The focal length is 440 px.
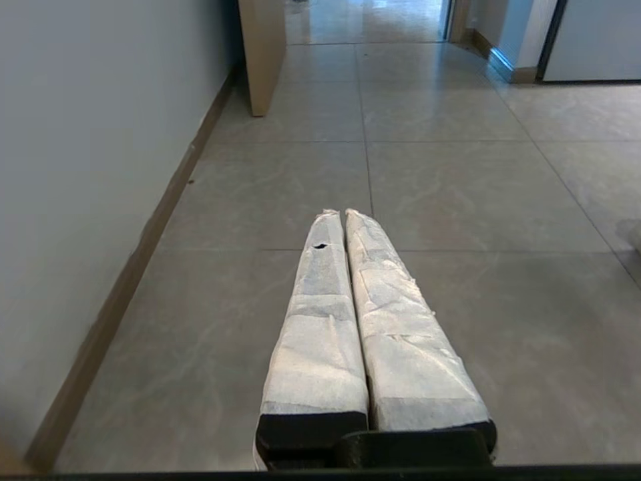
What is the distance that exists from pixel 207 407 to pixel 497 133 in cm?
140.8

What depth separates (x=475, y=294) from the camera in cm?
102.3

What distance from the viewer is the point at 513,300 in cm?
100.8

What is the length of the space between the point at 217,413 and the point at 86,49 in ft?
2.46

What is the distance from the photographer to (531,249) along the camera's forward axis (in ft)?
3.75

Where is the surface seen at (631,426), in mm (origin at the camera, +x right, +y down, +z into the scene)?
(549, 330, 780)

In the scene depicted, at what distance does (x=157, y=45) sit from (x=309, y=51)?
1.43 meters

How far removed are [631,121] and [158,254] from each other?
70.62 inches

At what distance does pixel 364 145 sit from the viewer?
1.58m

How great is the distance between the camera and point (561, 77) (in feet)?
6.46

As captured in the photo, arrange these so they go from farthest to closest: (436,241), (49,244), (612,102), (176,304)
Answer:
(612,102), (436,241), (176,304), (49,244)

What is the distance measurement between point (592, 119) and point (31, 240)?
1907mm

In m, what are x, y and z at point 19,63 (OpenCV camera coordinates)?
(-0.468, -0.275, 0.655)

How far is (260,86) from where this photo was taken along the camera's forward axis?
5.572ft

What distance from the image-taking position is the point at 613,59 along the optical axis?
6.303 feet

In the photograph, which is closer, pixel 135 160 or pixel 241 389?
pixel 241 389

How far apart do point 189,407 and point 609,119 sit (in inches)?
71.89

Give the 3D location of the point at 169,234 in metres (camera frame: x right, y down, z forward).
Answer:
(-0.422, -0.017, 1.198)

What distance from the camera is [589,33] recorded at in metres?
1.86

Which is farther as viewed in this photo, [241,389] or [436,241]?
[436,241]

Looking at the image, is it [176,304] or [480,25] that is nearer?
[176,304]

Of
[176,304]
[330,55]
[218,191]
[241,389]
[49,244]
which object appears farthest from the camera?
[330,55]

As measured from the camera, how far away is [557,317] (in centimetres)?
97.0
